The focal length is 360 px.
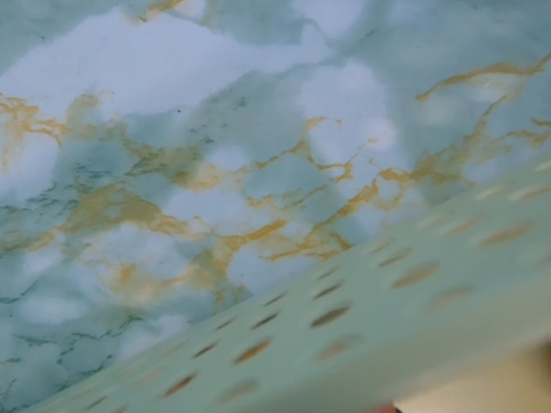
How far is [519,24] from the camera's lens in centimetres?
10.6

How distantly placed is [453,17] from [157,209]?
103 mm

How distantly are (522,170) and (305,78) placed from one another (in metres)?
0.07

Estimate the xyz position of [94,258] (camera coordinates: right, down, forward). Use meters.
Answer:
(-0.060, 0.016, 0.117)

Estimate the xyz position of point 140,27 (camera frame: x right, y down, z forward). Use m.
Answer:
(-0.042, -0.052, 0.114)

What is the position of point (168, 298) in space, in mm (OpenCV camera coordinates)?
(-35, 28, 116)

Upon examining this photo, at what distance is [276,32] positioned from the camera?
11.1cm

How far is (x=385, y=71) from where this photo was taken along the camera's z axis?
0.11m

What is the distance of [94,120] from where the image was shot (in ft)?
0.38

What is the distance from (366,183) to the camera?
110mm

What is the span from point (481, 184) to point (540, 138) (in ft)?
0.07

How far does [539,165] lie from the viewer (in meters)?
0.10

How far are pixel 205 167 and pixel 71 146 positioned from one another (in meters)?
0.04

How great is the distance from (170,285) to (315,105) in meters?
0.07

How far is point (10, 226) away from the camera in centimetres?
11.8

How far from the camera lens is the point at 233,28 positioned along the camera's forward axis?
11.2 centimetres

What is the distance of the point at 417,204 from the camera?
0.11 m
